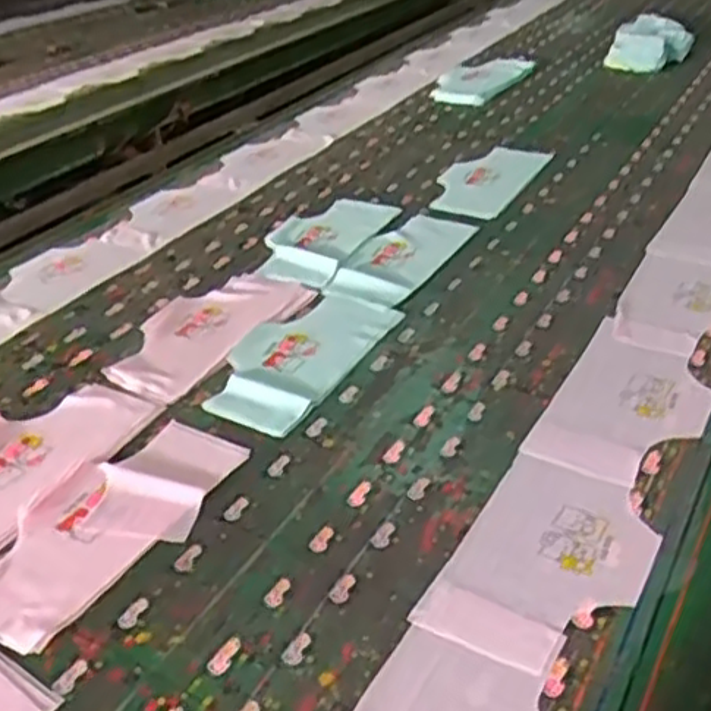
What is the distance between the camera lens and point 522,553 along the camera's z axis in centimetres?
80.7

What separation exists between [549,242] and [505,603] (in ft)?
2.410

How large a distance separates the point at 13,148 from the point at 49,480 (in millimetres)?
1365

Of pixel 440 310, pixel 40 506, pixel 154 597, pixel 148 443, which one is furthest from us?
pixel 440 310

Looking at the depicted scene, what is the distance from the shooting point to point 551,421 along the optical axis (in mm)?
969

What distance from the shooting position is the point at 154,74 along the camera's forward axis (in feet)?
8.914

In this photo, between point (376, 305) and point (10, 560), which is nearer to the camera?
point (10, 560)

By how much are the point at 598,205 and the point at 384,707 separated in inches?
39.66

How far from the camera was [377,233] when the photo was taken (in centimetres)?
140.2

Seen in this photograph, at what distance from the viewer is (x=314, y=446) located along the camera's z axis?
95.2 cm

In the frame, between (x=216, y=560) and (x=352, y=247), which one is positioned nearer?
(x=216, y=560)

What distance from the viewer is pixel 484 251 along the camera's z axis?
1.312 meters

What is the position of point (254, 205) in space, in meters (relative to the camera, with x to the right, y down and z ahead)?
(-0.181, -0.268, 1.533)

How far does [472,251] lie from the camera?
1326 mm

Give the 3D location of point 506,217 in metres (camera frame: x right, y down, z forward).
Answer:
(0.258, -0.236, 1.462)

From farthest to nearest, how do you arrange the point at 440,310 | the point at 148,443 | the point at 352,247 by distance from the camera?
1. the point at 352,247
2. the point at 440,310
3. the point at 148,443

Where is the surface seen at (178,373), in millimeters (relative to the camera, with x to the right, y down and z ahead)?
(-223, 22, 1075)

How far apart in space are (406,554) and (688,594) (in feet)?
0.834

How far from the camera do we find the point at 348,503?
87.9 cm

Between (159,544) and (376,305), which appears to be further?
(376,305)

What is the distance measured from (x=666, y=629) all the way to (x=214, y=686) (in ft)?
1.253

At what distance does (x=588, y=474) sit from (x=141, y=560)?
46.0 centimetres

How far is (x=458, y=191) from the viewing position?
4.948 ft
